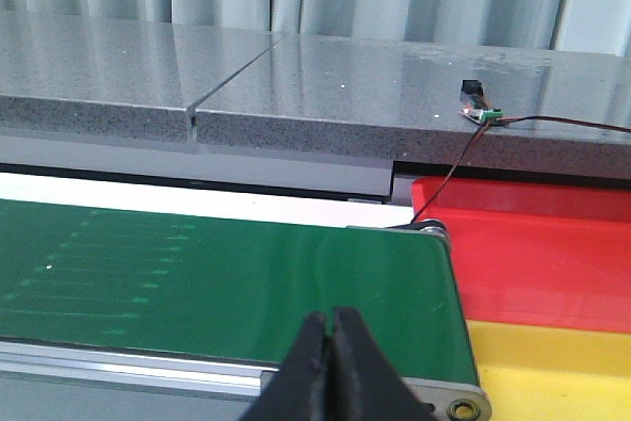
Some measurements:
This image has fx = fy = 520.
In the photo, the red tray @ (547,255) is found to the right of the gripper.
For the fingertips to be even with the red tray, the arm must advance 368 mm.
